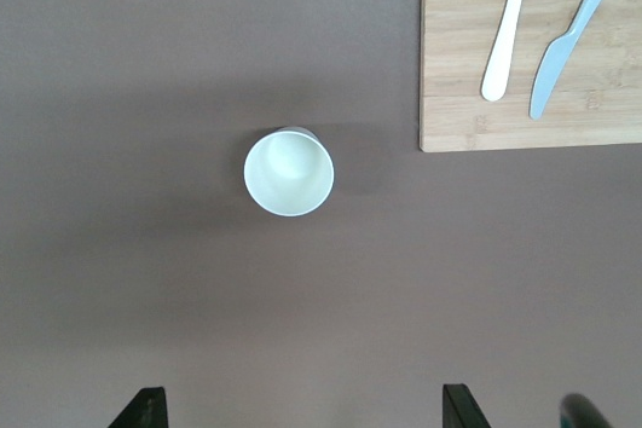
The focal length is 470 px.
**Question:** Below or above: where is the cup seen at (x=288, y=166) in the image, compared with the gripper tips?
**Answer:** Above

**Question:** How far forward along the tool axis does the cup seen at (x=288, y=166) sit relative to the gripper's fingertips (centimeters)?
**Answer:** 32.8 cm

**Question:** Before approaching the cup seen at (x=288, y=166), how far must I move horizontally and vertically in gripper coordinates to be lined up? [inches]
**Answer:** Left by 1.3 in, then up by 3.1 in

